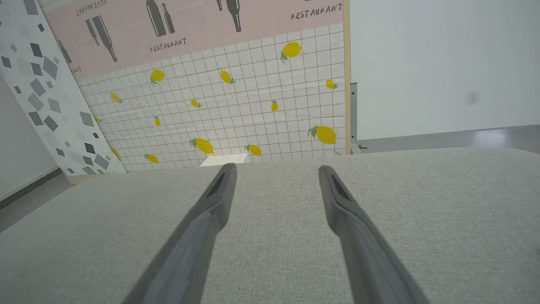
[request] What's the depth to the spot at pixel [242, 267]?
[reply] 225 mm
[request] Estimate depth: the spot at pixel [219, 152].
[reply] 1032 mm
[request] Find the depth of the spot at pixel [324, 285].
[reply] 194 mm
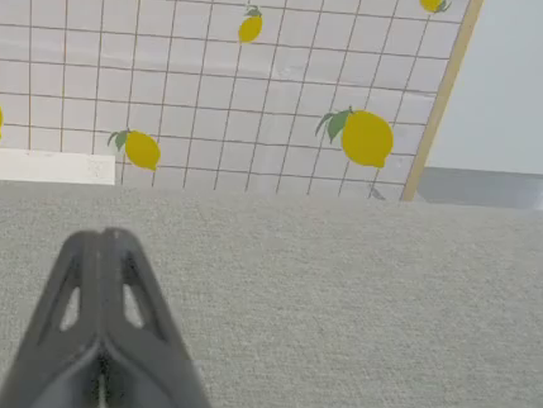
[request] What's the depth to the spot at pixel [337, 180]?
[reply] 1023 mm
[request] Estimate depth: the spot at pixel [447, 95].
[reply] 999 mm
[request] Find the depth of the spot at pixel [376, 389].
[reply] 299 mm
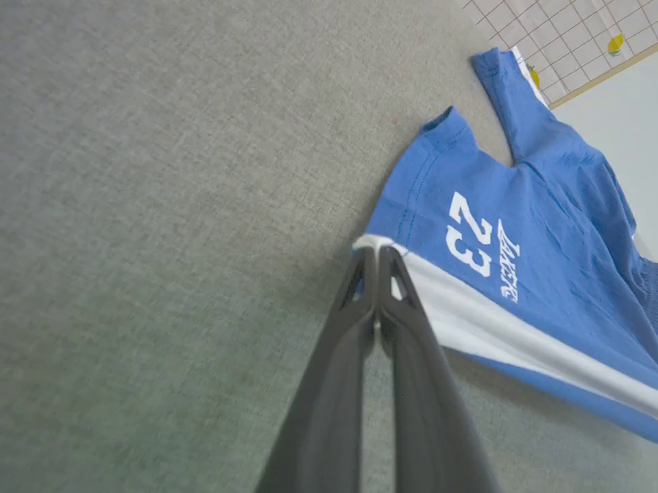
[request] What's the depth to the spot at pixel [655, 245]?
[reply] 1254 mm
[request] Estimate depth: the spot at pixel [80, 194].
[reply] 113 mm
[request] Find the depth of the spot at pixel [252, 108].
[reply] 147 mm
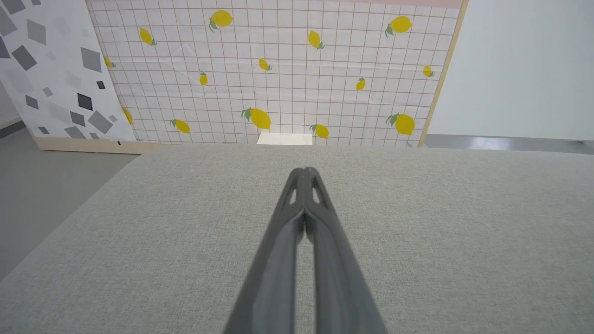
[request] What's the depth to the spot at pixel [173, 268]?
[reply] 223 mm
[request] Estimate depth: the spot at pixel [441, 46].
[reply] 758 mm
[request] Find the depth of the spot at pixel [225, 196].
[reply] 313 mm
